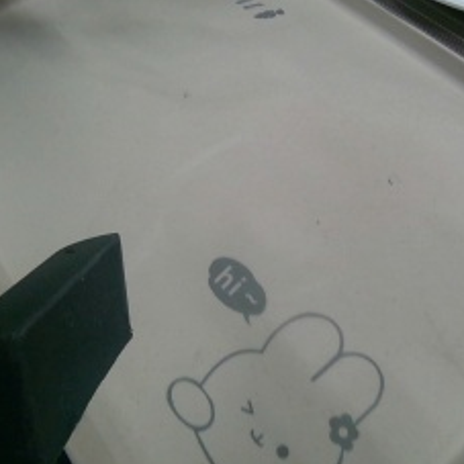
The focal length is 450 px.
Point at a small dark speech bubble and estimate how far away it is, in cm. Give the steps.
Position in the image: (236, 285)
Edges: (213, 263), (262, 312)
Span in the image = sqrt((262 - 213)^2 + (312 - 263)^2) = 69 px
Real span: about 3.2 cm
Depth = focal length * real span / span in the image = 450 * 3.2 / 69 = 20.9 cm
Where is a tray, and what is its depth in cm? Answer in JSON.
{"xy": [326, 182], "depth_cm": 22.4}
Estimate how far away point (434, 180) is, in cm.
22.4
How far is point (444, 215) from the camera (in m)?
0.21
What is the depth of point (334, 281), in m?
0.20
